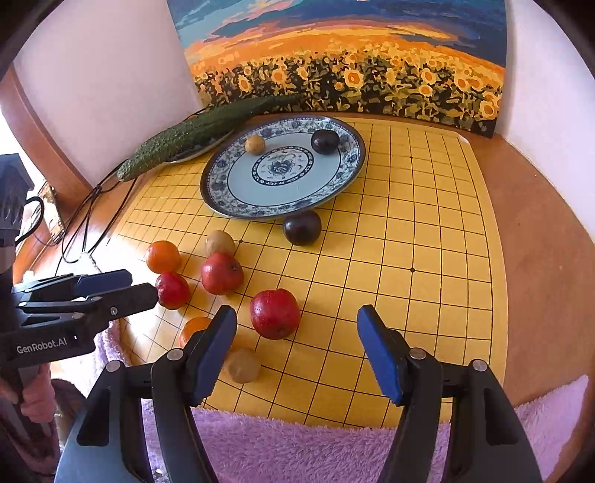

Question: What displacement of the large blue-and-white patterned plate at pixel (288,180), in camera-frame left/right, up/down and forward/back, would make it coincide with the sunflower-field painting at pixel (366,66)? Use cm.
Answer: 10.0 centimetres right; 17.4 centimetres up; 0.3 centimetres forward.

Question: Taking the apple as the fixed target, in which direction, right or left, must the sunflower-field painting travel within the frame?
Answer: Left.

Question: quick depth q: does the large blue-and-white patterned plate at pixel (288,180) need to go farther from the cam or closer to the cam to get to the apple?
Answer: Closer.

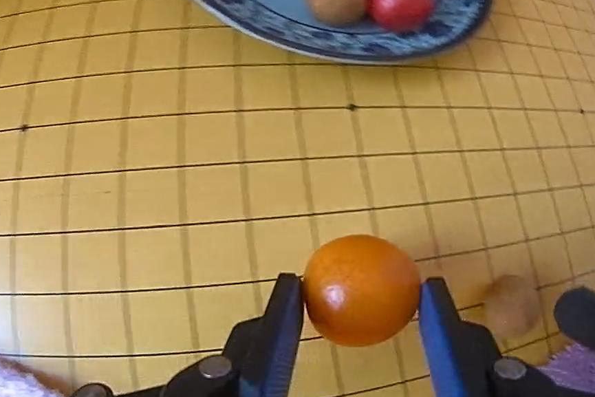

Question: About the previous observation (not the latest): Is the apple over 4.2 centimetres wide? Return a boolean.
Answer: False

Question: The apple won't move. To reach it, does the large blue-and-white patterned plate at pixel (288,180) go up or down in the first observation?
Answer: Down.

